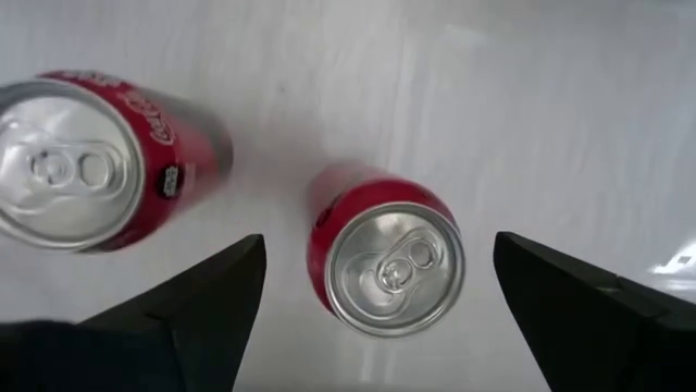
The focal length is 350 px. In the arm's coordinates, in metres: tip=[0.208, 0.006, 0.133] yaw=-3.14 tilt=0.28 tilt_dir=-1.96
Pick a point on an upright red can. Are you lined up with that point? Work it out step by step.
Upright red can: pixel (387, 256)
Where the gripper would land: (370, 244)
Error right in the image ~ 0.006 m
Error up in the image ~ -0.005 m
Image right, in the arm's axes = (cos(yaw), sin(yaw)) = (cos(-3.14), sin(-3.14)) = (-1.000, -0.002)
Image up, in the arm's axes = (-sin(yaw), cos(yaw)) = (0.002, -1.000)
Move = error right * image right + error up * image up = 0.006 * (-1.000, -0.002) + (-0.005) * (0.002, -1.000) = (-0.006, 0.005) m
New position = tip + move = (0.208, 0.006) + (-0.006, 0.005) = (0.202, 0.011) m
Length of the move = sqrt((-0.006)**2 + 0.005**2) = 0.008 m
Lined up (within 0.02 m)? 0.008 < 0.02, so yes
